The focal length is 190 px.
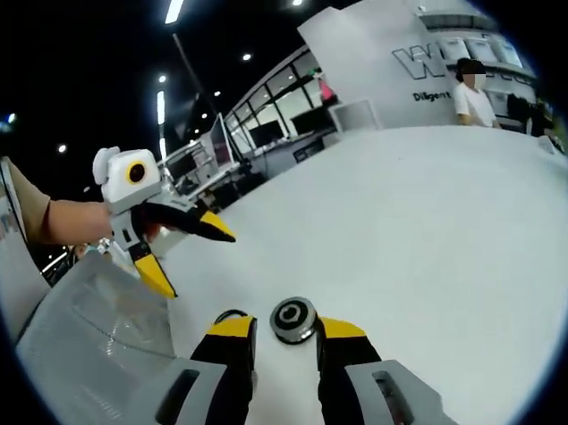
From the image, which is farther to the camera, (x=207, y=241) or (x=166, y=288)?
(x=207, y=241)

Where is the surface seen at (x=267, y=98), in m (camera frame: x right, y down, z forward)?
(-0.329, -2.335, 3.352)

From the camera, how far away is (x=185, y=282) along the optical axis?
0.309 meters

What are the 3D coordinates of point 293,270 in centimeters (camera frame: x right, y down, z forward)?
(1.2, 7.2, 23.0)

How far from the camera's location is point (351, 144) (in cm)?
81.8

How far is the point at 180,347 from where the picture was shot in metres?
0.166

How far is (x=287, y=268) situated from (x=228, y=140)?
25.14 inches

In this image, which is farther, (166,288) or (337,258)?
(337,258)

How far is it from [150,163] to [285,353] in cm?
24.9

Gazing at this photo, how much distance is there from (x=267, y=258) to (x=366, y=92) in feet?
7.538

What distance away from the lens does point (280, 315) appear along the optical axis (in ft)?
0.492

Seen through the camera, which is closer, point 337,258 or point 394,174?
point 337,258

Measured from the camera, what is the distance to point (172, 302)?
266mm

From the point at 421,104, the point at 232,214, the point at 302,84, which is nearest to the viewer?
the point at 232,214

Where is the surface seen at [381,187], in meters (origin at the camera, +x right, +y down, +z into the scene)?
(0.187, -0.052, 0.328)

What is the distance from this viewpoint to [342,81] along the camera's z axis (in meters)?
1.799

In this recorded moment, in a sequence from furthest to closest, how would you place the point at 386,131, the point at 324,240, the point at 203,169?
the point at 203,169 > the point at 386,131 > the point at 324,240

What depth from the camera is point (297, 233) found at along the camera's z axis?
0.305 m

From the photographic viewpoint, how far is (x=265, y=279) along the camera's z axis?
0.766ft

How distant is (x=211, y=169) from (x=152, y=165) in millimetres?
4098

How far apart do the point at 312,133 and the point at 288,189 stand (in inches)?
70.61

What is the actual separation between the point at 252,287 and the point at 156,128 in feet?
13.270

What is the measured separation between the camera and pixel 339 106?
1.445 meters
